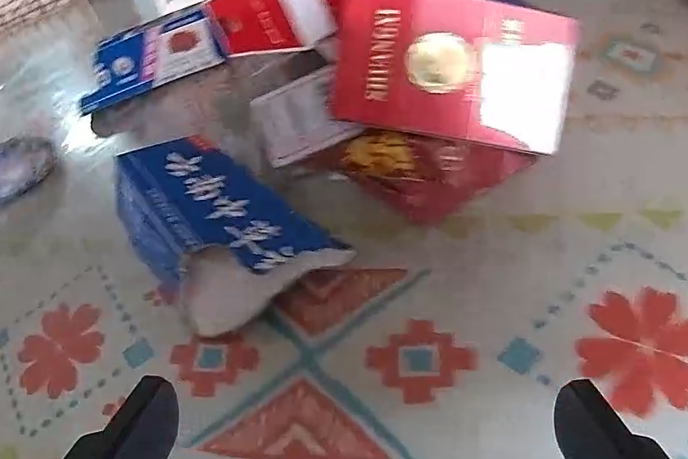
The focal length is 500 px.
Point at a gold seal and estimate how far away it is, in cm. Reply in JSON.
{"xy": [440, 61], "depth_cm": 17.3}
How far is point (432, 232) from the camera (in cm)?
21.1
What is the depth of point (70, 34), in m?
0.56
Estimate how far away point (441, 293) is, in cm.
19.0
